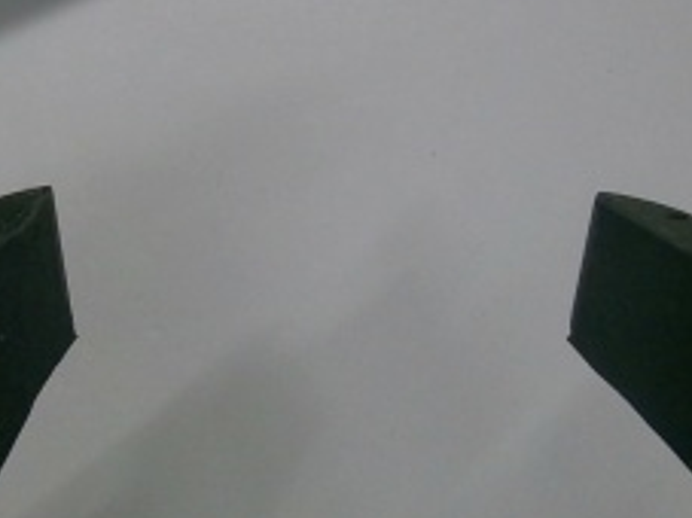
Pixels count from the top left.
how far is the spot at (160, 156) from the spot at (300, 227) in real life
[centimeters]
4.2 centimeters
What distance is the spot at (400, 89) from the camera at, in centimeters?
19.3 centimeters
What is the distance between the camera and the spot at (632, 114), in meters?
0.201 meters
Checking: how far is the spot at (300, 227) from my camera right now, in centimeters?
16.5 centimeters
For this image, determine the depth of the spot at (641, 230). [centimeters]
9.6 centimeters
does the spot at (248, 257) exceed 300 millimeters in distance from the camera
no
